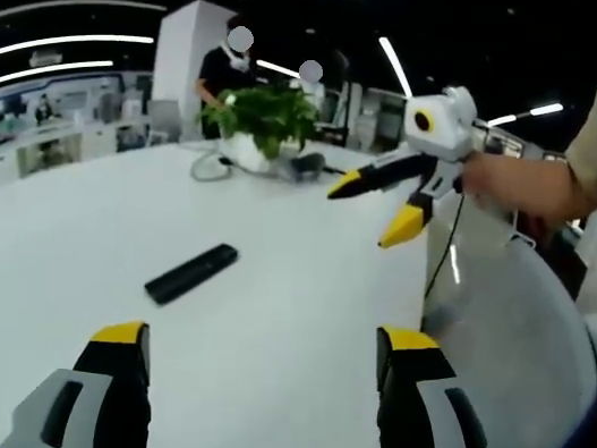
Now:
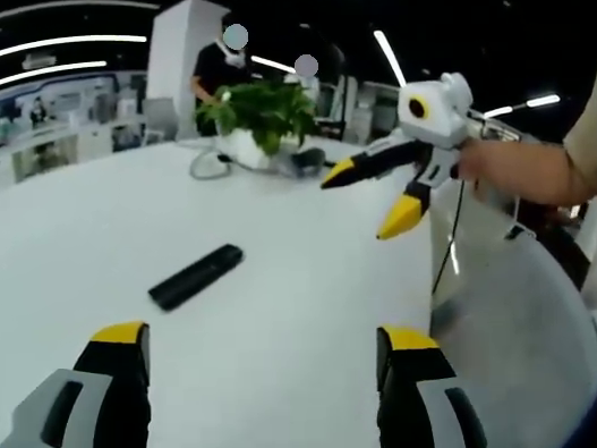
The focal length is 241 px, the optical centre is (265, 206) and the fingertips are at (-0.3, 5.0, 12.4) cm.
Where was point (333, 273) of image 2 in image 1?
[329, 277]
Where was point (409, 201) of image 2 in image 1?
[411, 210]
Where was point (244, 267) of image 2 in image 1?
[239, 266]
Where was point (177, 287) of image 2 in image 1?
[172, 282]
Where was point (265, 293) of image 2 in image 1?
[259, 292]
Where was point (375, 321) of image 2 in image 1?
[374, 323]
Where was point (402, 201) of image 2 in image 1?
[405, 210]
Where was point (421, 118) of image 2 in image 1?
[427, 131]
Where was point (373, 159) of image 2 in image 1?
[379, 171]
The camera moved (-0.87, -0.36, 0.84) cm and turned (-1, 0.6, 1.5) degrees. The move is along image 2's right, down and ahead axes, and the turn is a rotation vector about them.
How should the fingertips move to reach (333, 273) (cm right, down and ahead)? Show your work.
Same point in image 1: (329, 277)
Lens distortion: small
With the camera's turn undone = (329, 277) rotated by (1, -0.6, -1.5) degrees = (328, 271)
Shift in x = 328 - 333 = -5 px, too small to triangulate
Estimated depth ≈ 33.5 cm
Right of the camera ≈ 9.9 cm
Down from the camera ≈ 9.9 cm
From the fingertips = (right, down, depth) - fingertips = (9.9, 9.9, 33.5) - (-0.3, 5.0, 12.4) = (10.2, 4.9, 21.1) cm
Would closing now pinch that exact spot? no
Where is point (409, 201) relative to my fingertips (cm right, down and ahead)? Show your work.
Same point in image 1: (411, 210)
Lens distortion: too large to triangulate
Estimated depth ≈ 19.0 cm
Right of the camera ≈ 13.0 cm
Down from the camera ≈ -0.5 cm
From the fingertips = (right, down, depth) - fingertips = (13.0, -0.5, 19.0) - (-0.3, 5.0, 12.4) = (13.3, -5.5, 6.6) cm
Would closing now pinch that exact spot? no
